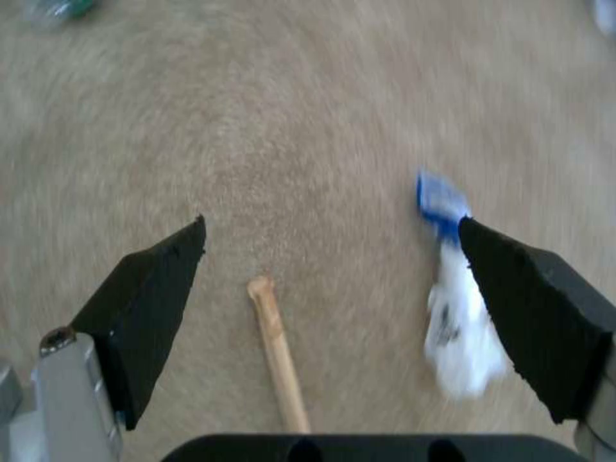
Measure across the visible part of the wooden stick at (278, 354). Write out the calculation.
Real size ≈ 2.3 cm
Endpoints: (265, 358), (290, 352)
Size in pixels = √((290 − 265)² + (358 − 352)²) = 26 px
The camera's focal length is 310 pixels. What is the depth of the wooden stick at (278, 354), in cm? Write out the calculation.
Depth = focal length × real size / size in pixels = 310 × 2.3 / 26 = 27.4 cm
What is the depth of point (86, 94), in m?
0.33
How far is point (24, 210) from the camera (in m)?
0.27
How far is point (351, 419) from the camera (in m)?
0.28
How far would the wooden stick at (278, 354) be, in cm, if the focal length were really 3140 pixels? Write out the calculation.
Depth = focal length × real size / size in pixels = 3140 × 2.3 / 26 = 277.8 cm
